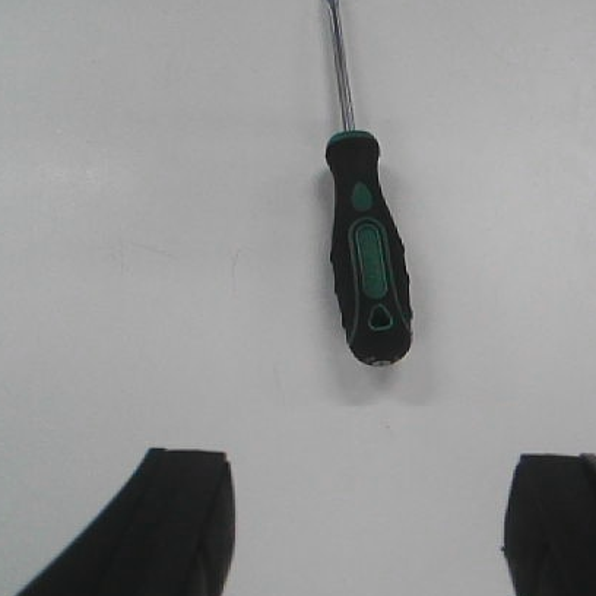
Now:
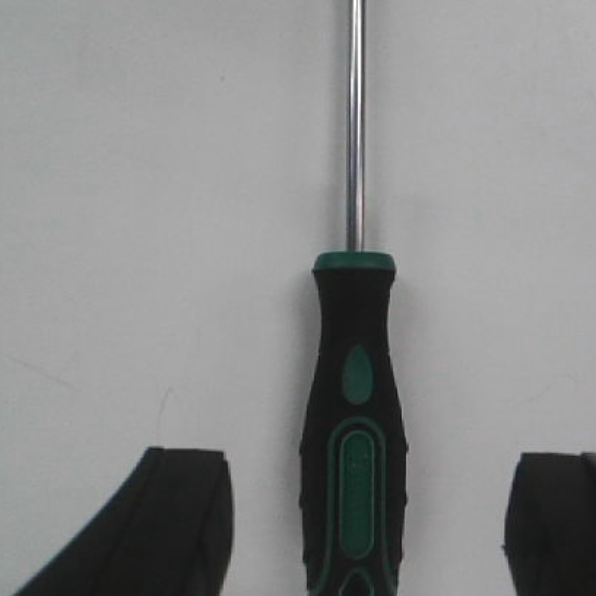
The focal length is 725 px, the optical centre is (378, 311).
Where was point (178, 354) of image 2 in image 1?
[243, 223]
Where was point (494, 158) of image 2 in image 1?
[434, 88]
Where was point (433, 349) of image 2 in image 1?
[414, 201]
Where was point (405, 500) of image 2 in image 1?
[407, 278]
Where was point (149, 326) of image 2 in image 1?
[222, 208]
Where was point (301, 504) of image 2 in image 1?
[335, 290]
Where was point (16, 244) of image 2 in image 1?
[136, 171]
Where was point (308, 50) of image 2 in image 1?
[308, 48]
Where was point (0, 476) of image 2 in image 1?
[127, 311]
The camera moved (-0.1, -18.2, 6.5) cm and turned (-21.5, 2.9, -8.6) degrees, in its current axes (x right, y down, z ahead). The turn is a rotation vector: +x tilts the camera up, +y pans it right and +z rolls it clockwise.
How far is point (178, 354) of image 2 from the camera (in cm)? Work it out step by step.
Same point in image 1: (243, 223)
Lens distortion: small
With the camera's turn undone = (243, 223) rotated by (21.5, -2.9, 8.6) degrees = (223, -110)
Disparity in y = -110 - 354 = -464 px
Pixels from centre = -110 - 311 = -421 px
Depth = (focal length * move down - pixels from centre * move ahead) / disparity = (725 * (-18.2) - (-421) * 6.5) / (-464) = (-13195 - (-2736.5)) / (-464) = -10458.5 / (-464) = 22.5 cm
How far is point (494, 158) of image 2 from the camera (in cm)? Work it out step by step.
Same point in image 1: (434, 88)
Lens distortion: small
With the camera's turn undone = (434, 88) rotated by (21.5, -2.9, 8.6) degrees = (468, -253)
Disparity in y = -253 - 158 = -411 px
Pixels from centre = -253 - 311 = -564 px
Depth = (focal length * move down - pixels from centre * move ahead) / disparity = (725 * (-18.2) - (-564) * 6.5) / (-411) = (-13195 - (-3666)) / (-411) = -9529 / (-411) = 23.2 cm
